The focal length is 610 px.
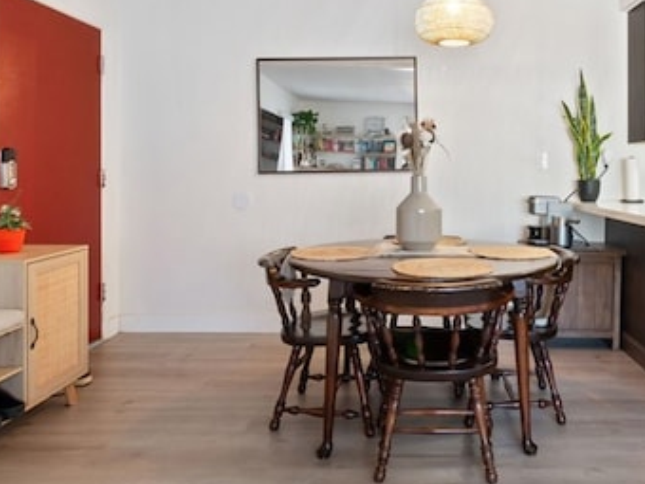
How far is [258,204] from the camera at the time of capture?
14.6ft

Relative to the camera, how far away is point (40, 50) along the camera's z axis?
11.9ft

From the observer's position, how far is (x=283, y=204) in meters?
4.43

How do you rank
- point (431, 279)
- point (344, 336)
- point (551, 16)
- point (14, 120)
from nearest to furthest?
point (431, 279), point (344, 336), point (14, 120), point (551, 16)

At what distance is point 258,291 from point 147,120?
57.0 inches

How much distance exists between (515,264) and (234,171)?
8.36ft

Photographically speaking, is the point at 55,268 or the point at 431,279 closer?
the point at 431,279

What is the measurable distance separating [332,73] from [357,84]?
0.63ft

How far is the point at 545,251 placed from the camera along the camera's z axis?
9.03 ft

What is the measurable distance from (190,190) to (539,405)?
2837 mm

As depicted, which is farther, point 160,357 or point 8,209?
point 160,357

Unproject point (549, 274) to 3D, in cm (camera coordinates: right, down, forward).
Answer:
(97, 14, 248)

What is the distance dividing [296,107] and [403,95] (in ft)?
2.50

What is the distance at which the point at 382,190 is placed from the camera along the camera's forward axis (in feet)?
14.1

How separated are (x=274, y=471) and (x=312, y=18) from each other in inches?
121

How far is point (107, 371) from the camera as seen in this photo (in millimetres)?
3779

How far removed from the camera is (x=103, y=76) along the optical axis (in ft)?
14.0

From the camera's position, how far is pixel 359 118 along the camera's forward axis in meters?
4.26

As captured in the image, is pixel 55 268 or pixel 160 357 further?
pixel 160 357

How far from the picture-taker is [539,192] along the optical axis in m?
4.15

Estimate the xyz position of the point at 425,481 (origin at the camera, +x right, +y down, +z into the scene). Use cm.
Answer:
(39, 88, 227)

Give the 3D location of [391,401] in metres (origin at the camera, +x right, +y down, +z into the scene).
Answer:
(0.27, 0.59, 2.30)

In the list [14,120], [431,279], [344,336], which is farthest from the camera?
[14,120]
